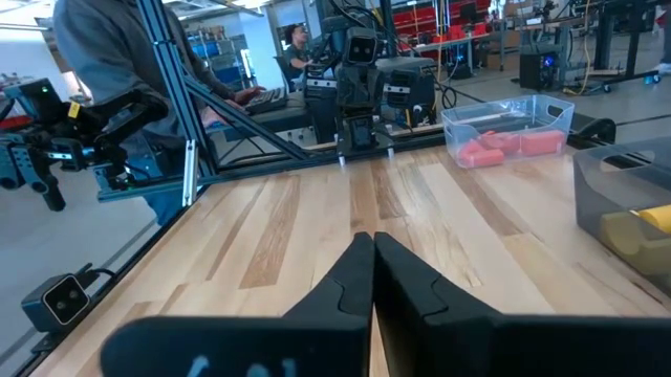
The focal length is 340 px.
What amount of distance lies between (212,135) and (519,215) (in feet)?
2.40

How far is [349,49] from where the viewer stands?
535 millimetres

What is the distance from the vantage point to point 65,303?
37.7 centimetres

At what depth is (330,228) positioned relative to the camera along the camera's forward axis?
0.49 metres

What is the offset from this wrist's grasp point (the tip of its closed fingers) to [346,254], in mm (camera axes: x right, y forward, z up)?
(-9, -21, 2)

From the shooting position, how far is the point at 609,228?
333 millimetres

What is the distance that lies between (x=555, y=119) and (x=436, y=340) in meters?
0.69

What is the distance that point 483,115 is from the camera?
70.4 centimetres

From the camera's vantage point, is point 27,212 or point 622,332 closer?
point 622,332

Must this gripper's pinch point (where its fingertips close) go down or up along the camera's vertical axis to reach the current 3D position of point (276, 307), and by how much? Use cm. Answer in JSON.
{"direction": "down", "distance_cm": 10.4}

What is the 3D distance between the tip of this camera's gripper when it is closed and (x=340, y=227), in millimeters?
381

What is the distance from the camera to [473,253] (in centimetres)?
37.9

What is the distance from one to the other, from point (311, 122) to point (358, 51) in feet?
2.06

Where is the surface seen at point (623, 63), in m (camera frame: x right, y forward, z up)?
(3.606, 4.295, 1.639)

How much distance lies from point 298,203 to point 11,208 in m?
4.67

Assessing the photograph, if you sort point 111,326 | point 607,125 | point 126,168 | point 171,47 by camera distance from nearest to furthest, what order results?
point 111,326
point 607,125
point 171,47
point 126,168

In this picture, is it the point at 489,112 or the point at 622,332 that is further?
the point at 489,112

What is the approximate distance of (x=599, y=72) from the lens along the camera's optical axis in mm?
4372

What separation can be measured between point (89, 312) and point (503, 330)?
20.09 inches

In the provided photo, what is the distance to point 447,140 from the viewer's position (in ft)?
2.25

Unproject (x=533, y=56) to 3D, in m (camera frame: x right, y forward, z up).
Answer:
(2.524, 4.425, 1.782)

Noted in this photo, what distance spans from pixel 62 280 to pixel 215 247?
17.9 cm

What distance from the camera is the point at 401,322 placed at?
0.07 m

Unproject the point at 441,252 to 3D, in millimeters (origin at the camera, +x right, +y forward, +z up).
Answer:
(116, 391, -71)

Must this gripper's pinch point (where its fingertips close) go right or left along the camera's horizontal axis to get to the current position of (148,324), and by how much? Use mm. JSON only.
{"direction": "left", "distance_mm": 31}

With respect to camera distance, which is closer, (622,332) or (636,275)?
(622,332)

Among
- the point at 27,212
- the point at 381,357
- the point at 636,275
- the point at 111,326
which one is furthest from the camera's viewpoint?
the point at 27,212
